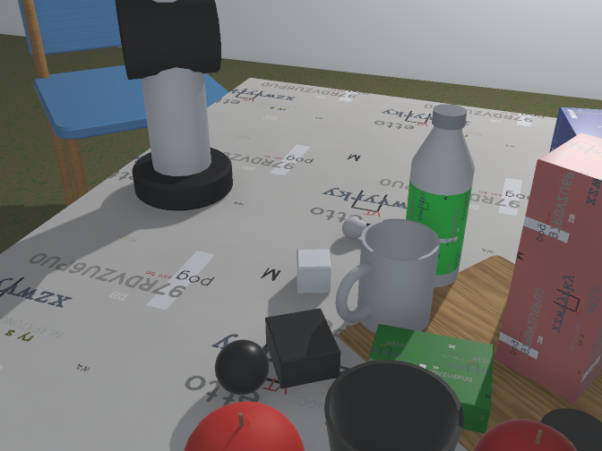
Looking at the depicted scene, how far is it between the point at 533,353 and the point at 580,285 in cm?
8.2

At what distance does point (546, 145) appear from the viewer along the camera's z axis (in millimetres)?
921

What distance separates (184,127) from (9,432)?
1.230ft

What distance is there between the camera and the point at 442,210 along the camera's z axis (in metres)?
0.58

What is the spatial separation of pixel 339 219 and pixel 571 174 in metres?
0.35

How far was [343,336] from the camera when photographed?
56.3 centimetres

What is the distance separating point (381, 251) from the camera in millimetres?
587

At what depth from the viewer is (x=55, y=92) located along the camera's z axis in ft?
5.32

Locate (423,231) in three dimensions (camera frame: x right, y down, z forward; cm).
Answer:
(11.1, 0.5, 56.5)

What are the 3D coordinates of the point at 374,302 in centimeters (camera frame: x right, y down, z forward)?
(6.5, 6.7, 54.9)

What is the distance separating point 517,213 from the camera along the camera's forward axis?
2.460 feet

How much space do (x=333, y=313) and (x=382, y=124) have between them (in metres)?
0.47

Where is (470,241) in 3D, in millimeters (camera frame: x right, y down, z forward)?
(190, 18, 697)

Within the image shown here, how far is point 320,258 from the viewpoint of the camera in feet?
2.01

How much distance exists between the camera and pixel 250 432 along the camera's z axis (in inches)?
15.03

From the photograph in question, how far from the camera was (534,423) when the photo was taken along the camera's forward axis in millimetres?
396

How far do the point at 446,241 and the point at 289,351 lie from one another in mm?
194
